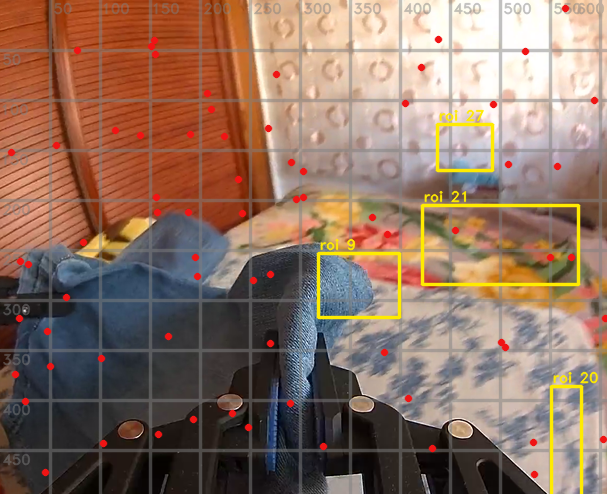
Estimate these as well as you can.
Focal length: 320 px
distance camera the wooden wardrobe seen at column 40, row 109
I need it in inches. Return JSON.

{"result_in": 23.9}

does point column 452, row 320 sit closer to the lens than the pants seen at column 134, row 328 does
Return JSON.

{"result": false}

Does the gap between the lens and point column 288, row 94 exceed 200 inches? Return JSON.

{"result": false}

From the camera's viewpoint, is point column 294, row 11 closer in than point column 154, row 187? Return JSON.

{"result": false}

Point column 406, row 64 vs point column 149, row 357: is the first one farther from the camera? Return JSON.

{"result": true}

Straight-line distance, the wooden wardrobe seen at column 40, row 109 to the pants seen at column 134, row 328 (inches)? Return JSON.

{"result_in": 34.0}

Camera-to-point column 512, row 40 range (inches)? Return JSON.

{"result_in": 48.3}

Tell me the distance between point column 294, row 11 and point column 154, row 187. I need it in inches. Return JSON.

{"result_in": 64.3}

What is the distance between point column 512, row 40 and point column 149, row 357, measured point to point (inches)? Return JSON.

{"result_in": 80.4}

